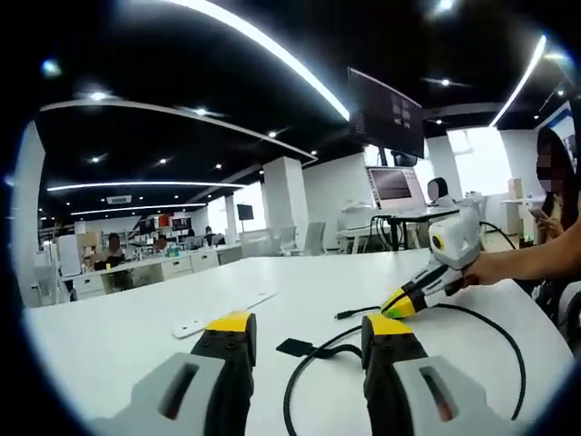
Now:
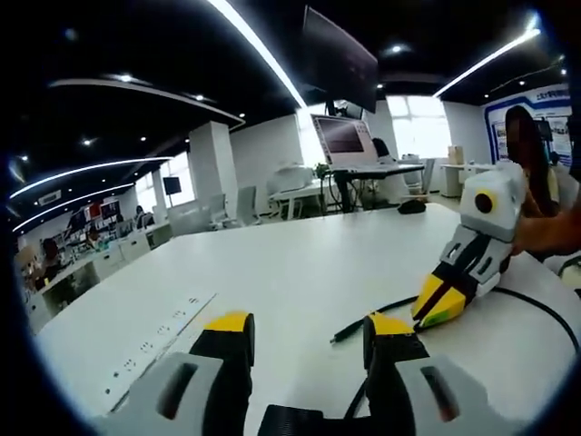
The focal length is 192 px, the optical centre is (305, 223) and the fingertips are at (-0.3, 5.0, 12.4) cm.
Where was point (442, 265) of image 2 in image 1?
[409, 283]
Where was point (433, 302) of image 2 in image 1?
[390, 305]
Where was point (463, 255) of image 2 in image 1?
[425, 277]
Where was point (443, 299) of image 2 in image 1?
[396, 303]
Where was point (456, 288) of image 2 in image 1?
[408, 297]
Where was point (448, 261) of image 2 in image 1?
[414, 280]
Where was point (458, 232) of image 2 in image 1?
[430, 263]
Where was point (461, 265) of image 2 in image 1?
[421, 284]
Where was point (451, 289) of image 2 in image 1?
[405, 297]
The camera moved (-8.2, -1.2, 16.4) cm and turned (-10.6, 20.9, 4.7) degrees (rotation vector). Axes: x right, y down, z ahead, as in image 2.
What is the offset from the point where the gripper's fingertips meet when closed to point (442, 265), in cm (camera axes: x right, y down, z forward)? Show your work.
In image 1: (409, 283)
Lens distortion: too large to triangulate
Estimated depth ≈ 16.6 cm
Right of the camera ≈ 14.9 cm
Down from the camera ≈ 4.5 cm
From the fingertips = (right, down, depth) - fingertips = (14.9, 4.5, 16.6) - (-0.3, 5.0, 12.4) = (15.2, -0.5, 4.2) cm
Between the fingers? no
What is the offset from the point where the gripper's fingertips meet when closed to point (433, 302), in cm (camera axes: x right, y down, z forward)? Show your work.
In image 1: (390, 305)
Lens distortion: too large to triangulate
Estimated depth ≈ 14.3 cm
Right of the camera ≈ 12.3 cm
Down from the camera ≈ 7.5 cm
From the fingertips = (right, down, depth) - fingertips = (12.3, 7.5, 14.3) - (-0.3, 5.0, 12.4) = (12.6, 2.5, 1.9) cm
Between the fingers? no
